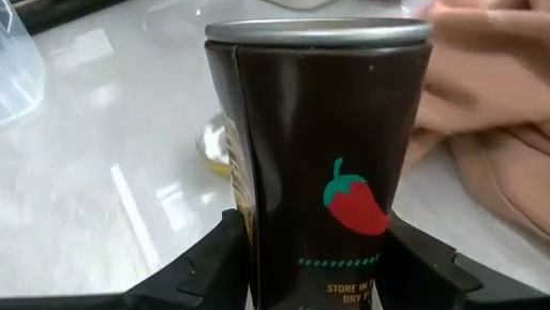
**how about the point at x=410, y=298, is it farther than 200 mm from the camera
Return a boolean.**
False

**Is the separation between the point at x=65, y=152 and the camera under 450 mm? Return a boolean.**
True

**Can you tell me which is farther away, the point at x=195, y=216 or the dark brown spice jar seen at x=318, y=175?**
The point at x=195, y=216.

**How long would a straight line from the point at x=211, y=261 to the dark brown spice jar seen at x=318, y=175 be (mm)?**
~28 mm.

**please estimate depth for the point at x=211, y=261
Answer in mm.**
~70 mm.

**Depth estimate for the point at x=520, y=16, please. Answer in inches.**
~5.5 in.

